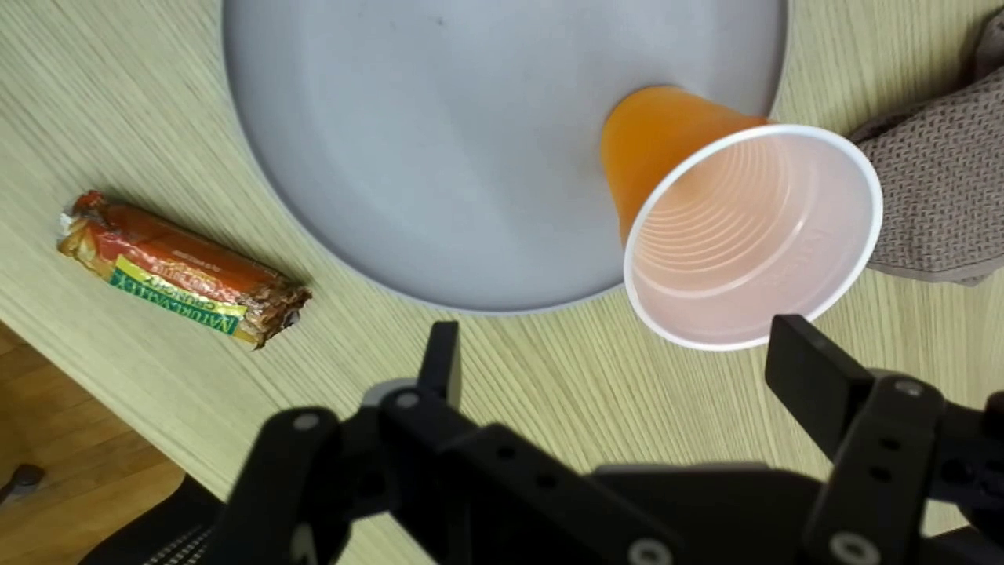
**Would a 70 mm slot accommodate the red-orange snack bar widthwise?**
yes

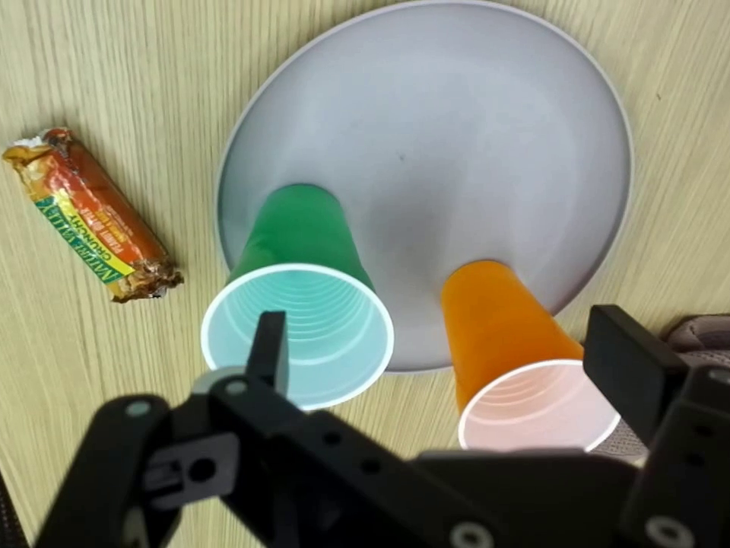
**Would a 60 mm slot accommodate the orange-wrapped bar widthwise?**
yes

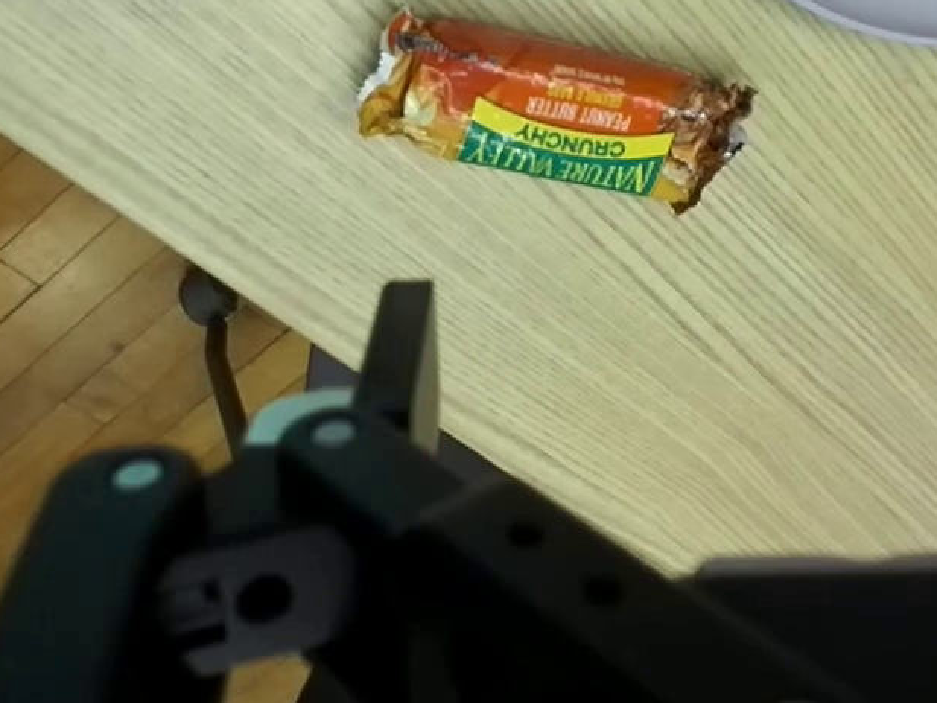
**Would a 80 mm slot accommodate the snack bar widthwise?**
yes

